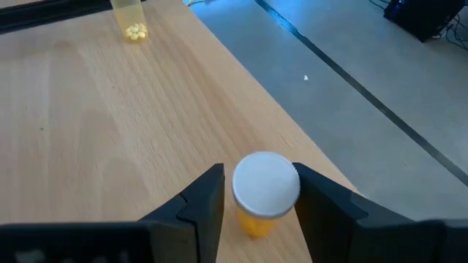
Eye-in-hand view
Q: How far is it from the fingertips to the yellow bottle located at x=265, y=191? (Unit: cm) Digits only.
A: 2.2
